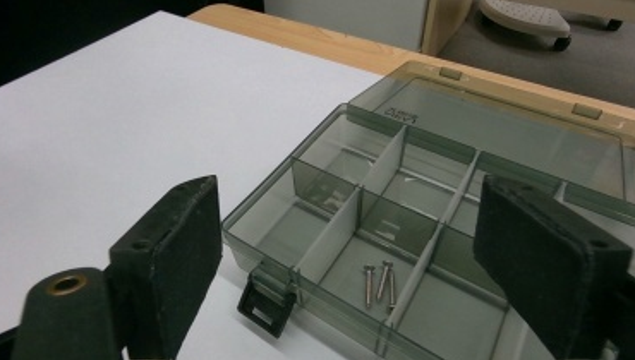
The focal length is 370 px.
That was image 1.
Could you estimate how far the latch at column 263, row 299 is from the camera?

That's 19.0 centimetres.

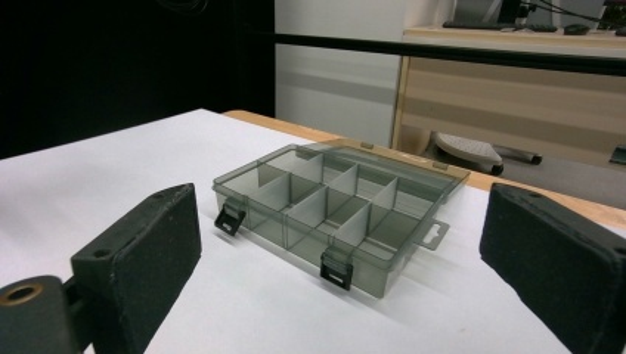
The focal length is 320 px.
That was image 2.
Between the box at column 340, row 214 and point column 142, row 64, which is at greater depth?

It's point column 142, row 64.

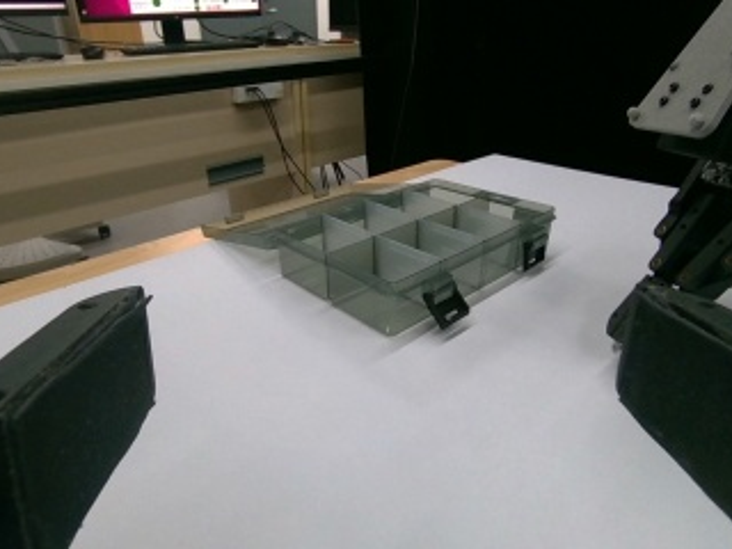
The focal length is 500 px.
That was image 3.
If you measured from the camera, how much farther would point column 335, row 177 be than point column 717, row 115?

Roughly 158.7 centimetres.

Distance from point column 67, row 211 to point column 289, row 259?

About 117.1 centimetres, straight-line.

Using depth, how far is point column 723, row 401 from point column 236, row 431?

It comes to 22.6 centimetres.

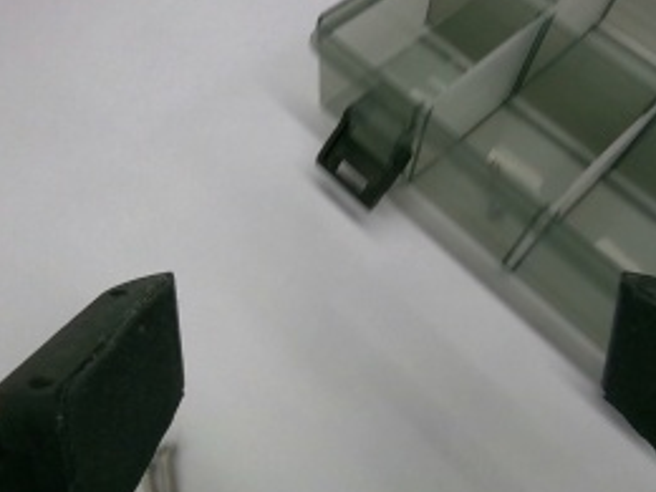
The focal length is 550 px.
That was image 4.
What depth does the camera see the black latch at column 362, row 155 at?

Roughly 18.5 centimetres.

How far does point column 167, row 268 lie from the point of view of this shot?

18.6 centimetres or so.

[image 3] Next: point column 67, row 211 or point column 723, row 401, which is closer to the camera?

point column 723, row 401

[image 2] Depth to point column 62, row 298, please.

Its depth is about 5.5 centimetres.

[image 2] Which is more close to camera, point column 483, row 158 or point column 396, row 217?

Point column 396, row 217 is the nearer one.

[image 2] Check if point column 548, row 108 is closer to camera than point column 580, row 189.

Yes.

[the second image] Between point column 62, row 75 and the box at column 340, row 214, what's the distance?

Around 91.6 centimetres.

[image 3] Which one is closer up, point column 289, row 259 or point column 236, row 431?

Point column 236, row 431 is nearer the lens.

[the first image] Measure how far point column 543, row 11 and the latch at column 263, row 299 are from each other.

Roughly 186.8 centimetres in a straight line.

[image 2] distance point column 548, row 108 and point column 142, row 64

My estimate is 139.1 centimetres.

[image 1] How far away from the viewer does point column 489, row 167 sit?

Point column 489, row 167 sits about 22.8 centimetres away.

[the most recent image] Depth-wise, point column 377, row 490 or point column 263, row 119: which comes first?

It's point column 377, row 490.

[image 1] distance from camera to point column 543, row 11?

Around 156.8 centimetres.

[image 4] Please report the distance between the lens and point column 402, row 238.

19.3 centimetres, roughly.

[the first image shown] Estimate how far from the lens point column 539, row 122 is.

30.4 centimetres.

